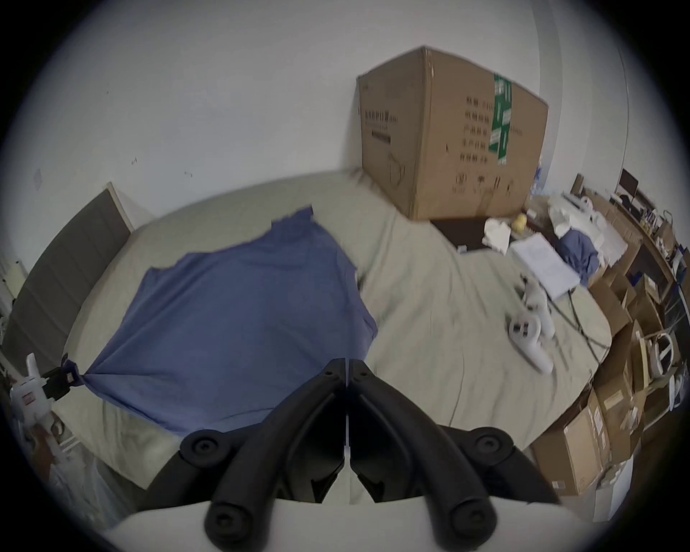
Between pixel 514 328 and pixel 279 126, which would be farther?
pixel 279 126

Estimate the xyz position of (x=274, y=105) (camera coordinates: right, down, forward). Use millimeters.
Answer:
(-323, -783, 687)

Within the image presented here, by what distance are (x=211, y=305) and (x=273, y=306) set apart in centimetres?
15.1

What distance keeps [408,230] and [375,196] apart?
0.243m

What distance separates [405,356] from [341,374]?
0.778 feet

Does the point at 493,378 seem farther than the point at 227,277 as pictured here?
No

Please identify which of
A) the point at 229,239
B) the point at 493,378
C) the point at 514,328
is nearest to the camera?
the point at 493,378

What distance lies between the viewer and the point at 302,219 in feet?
1.911

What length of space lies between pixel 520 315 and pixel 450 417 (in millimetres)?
231

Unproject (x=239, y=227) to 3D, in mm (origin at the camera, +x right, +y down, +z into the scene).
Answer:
(-341, -159, 599)

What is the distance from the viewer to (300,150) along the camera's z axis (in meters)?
0.874

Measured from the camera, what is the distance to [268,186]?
2.807 feet

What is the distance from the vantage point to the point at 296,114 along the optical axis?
0.742 metres

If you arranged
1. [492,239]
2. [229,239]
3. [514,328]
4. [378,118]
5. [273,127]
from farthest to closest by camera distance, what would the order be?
[273,127] → [378,118] → [229,239] → [492,239] → [514,328]

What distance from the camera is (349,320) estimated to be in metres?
0.341

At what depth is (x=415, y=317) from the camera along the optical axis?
0.341m

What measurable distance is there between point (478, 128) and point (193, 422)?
871 mm

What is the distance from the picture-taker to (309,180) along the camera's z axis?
857 millimetres

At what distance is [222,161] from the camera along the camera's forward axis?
80.5 cm

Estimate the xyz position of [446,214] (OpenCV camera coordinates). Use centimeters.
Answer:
(31.5, -19.3, 56.5)

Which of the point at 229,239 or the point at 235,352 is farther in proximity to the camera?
the point at 229,239

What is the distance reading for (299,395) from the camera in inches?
2.91

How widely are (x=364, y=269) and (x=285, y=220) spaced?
31.4 cm
